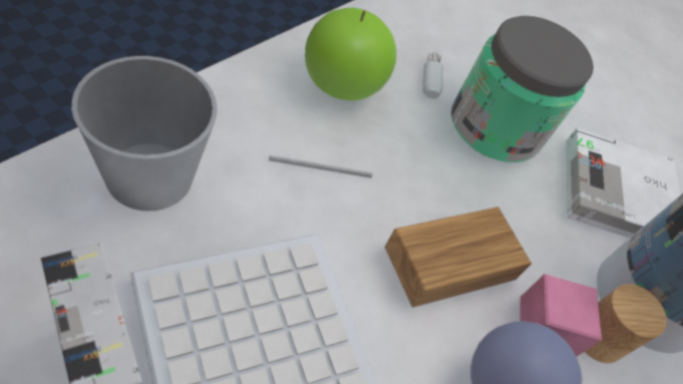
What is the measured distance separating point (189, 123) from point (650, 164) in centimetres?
40.5

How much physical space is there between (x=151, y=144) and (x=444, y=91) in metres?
0.275

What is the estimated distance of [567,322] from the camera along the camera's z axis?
0.403 metres

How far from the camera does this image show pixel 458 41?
0.624 metres

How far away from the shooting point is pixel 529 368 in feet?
1.148

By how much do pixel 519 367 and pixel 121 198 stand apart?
0.916 ft

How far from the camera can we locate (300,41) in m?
0.568

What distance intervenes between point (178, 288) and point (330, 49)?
8.79 inches

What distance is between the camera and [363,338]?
406 millimetres

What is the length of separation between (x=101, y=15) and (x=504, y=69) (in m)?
1.283

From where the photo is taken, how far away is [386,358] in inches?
15.79

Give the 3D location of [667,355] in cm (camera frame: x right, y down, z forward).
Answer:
(24.4, 12.3, 45.5)

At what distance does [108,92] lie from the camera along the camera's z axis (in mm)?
405

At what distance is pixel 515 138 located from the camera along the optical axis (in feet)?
1.653

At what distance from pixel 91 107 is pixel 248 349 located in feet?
0.616

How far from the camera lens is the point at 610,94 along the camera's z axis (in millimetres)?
630

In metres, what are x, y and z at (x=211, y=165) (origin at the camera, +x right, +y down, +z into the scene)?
(-0.100, -0.020, 0.460)

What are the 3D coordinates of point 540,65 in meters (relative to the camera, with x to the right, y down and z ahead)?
(0.153, -0.097, 0.467)
